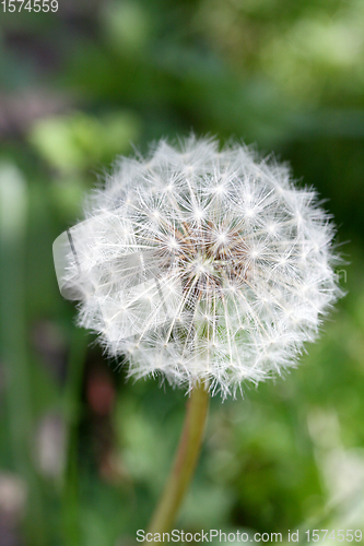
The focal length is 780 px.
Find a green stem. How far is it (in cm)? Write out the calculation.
Pixel: (183, 461)
Edge pixels: (161, 532), (206, 386)
Span in pixels = √((206 − 161)² + (532 − 386)²) = 153 px
True span ≈ 2.6 cm
Distance = focal length × true span / span in pixels = 780 × 2.6 / 153 = 13.3 cm
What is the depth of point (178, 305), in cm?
12.5
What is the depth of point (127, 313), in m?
0.13
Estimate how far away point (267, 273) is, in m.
0.13
